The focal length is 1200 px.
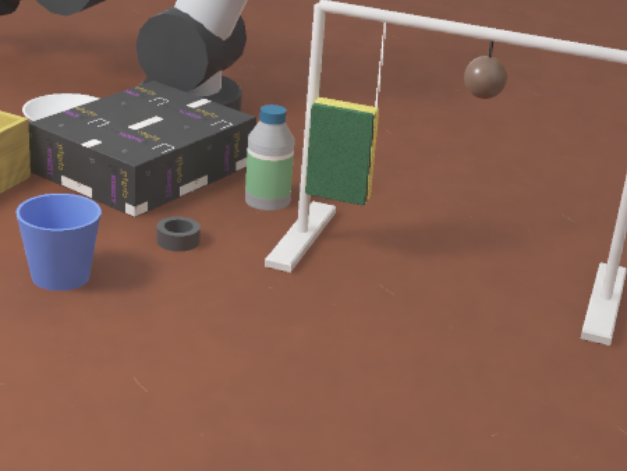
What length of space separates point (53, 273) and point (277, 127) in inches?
12.93

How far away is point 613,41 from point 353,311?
3.633ft

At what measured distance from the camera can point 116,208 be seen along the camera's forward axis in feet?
4.570

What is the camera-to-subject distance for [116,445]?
100.5 cm

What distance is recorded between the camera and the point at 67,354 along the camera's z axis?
1120 mm

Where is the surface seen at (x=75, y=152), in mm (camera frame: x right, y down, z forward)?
(-276, -96, 1403)

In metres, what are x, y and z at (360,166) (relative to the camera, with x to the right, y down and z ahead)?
(0.049, -0.073, 1.276)

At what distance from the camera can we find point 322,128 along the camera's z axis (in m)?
1.271

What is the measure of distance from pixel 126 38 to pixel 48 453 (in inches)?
42.44

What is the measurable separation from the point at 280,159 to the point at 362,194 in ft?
0.486

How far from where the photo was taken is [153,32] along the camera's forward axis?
62.68 inches

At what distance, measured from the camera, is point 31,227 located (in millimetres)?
1181

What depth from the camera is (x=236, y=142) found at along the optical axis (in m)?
1.492

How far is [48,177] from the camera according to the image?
1.450 metres

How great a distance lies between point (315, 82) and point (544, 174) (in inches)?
17.25

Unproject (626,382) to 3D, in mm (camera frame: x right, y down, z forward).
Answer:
(300, 141, 1150)

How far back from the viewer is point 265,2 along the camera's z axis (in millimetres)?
2180

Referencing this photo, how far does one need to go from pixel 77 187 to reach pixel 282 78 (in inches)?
19.75
